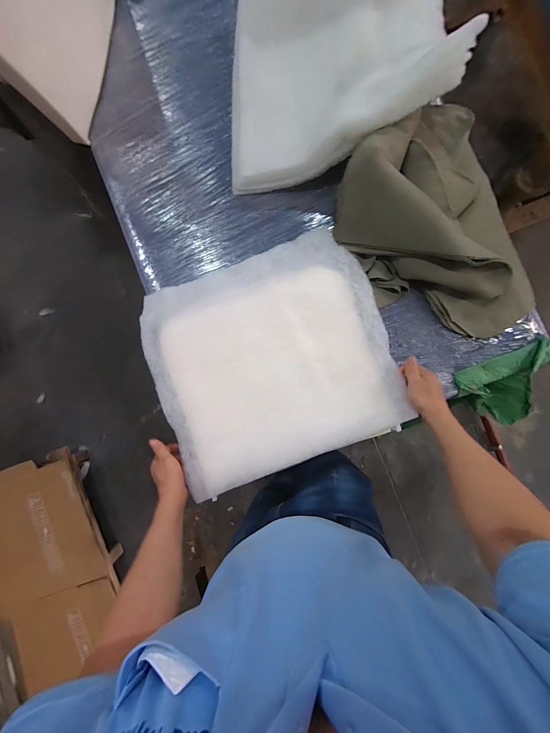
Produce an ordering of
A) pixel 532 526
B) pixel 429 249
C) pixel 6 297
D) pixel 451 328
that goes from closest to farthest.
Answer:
1. pixel 532 526
2. pixel 429 249
3. pixel 451 328
4. pixel 6 297

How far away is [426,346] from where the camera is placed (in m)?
0.654

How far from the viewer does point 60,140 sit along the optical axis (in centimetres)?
73.9

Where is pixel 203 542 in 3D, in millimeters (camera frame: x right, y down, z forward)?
(-346, 858, 1284)

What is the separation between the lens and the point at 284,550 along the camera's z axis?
365 mm

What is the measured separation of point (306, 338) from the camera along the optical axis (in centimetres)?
59.6

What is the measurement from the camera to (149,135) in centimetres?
69.6

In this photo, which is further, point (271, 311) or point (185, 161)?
point (185, 161)

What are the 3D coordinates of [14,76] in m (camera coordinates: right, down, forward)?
(-0.555, -0.619, 0.563)

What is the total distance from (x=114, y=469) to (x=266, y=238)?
1.339 metres

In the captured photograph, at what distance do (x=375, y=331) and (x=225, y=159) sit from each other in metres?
0.597

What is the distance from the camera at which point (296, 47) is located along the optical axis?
0.637 m

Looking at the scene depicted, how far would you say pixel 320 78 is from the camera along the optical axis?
0.627 meters

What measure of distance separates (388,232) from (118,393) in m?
1.385

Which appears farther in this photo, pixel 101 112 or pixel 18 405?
pixel 18 405

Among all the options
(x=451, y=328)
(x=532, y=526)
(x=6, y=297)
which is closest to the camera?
(x=532, y=526)

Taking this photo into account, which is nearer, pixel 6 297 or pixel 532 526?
pixel 532 526

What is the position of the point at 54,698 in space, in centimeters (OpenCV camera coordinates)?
(-20.8, 31.4, 24.9)

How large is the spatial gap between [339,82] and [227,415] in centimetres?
82.0

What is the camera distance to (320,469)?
67.9 cm

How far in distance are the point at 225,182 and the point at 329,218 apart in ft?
0.958

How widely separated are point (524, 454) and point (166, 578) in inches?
64.66

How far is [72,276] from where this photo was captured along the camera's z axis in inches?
53.34
